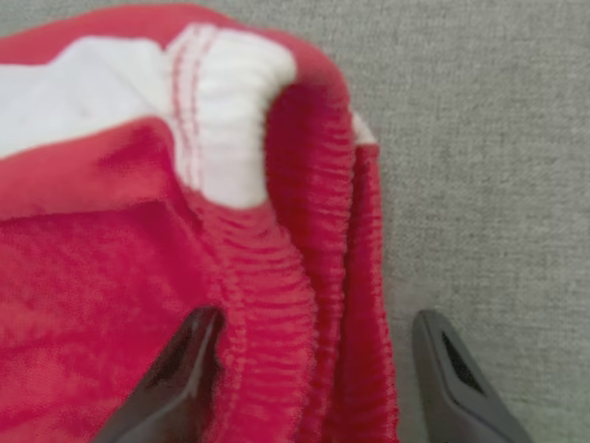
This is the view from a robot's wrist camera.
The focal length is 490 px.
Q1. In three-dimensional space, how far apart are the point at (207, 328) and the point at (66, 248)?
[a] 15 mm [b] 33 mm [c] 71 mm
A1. [b]

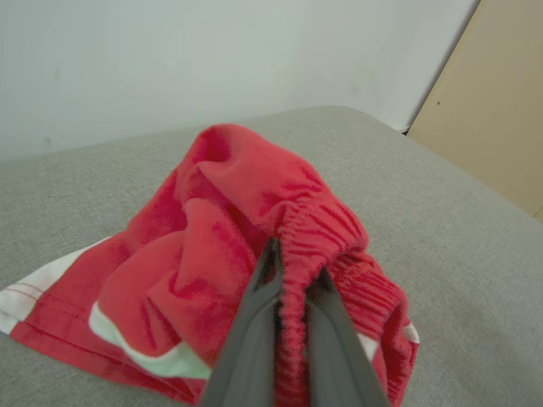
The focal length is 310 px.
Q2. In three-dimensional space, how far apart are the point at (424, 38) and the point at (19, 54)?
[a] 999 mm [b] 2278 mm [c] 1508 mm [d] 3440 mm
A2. [a]

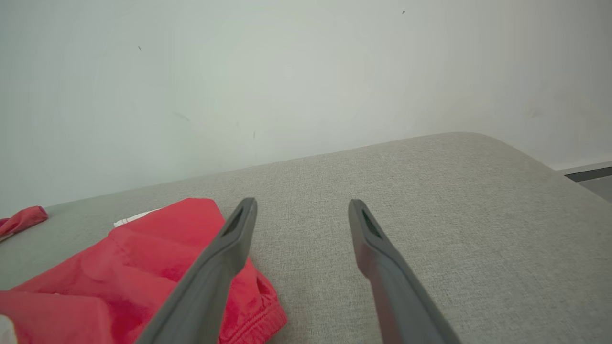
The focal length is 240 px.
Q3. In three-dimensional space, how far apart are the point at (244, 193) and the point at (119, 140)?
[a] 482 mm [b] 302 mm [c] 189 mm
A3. [a]

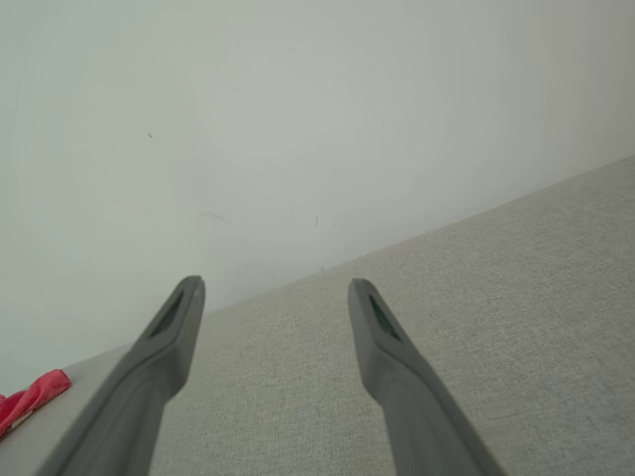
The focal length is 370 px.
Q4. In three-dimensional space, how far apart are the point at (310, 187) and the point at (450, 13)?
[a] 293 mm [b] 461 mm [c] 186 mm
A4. [a]

